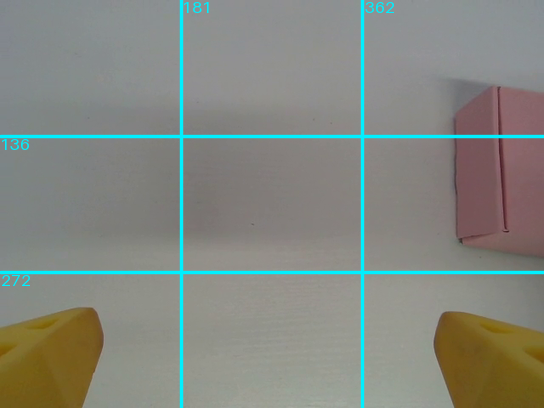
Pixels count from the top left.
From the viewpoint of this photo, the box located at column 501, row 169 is 21.0 cm away.
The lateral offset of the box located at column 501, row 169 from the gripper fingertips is 14.4 cm to the right.
